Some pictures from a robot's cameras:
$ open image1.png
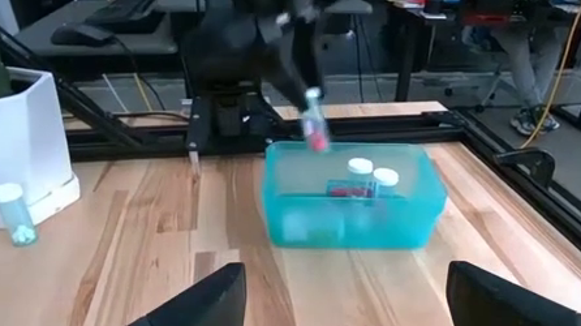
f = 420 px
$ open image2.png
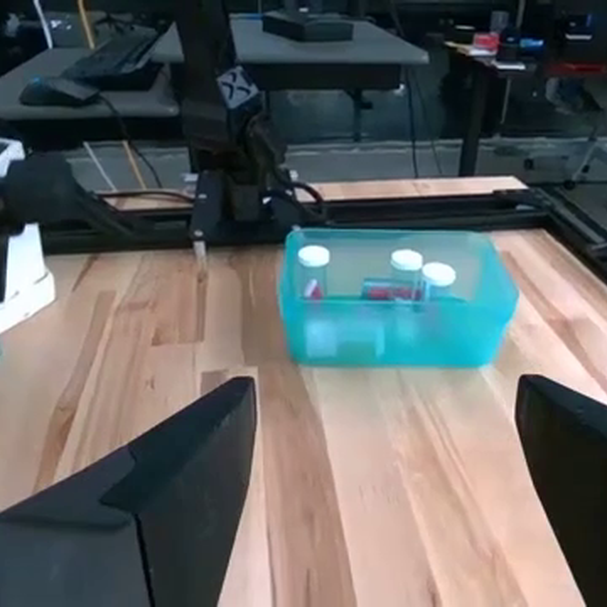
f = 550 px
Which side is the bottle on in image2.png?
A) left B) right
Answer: B) right
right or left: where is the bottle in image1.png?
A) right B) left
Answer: B) left
